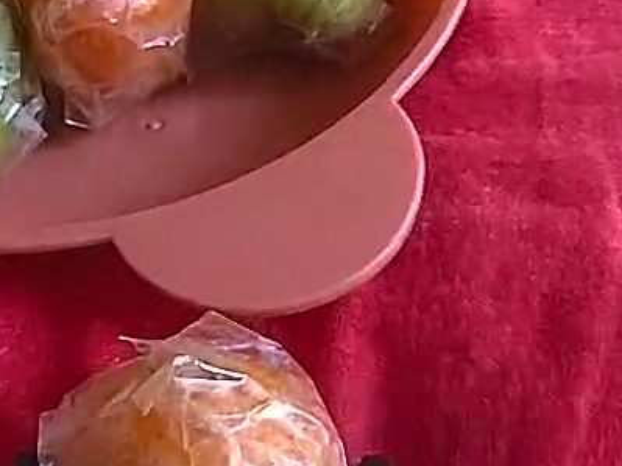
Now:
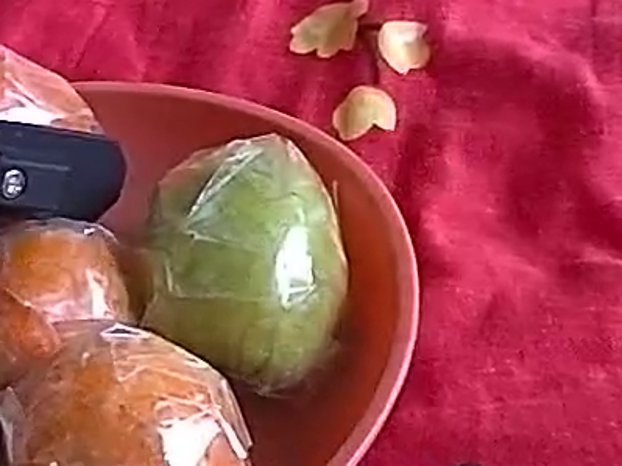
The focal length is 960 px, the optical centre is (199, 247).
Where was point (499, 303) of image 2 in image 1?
out of view
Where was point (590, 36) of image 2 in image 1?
out of view
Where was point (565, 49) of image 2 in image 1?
out of view
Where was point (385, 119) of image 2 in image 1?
out of view
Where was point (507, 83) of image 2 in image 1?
out of view
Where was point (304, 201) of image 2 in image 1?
out of view
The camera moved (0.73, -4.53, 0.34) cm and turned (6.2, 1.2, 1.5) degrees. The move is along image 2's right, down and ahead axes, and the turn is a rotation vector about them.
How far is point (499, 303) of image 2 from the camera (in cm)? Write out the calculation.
Match in image 1: out of view, so can't triangulate
Depth ≈ 17.8 cm
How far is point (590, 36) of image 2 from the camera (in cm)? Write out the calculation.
Match in image 1: out of view, so can't triangulate
Depth ≈ 21.8 cm
